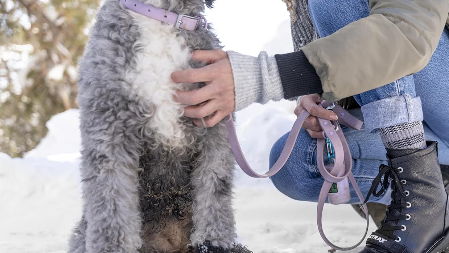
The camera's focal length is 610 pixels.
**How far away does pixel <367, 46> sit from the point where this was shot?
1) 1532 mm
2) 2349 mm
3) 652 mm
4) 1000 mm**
4) 1000 mm

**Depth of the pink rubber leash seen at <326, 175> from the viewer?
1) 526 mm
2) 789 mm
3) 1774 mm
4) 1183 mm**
4) 1183 mm

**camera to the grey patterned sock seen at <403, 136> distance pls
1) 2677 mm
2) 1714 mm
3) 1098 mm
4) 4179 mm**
3) 1098 mm

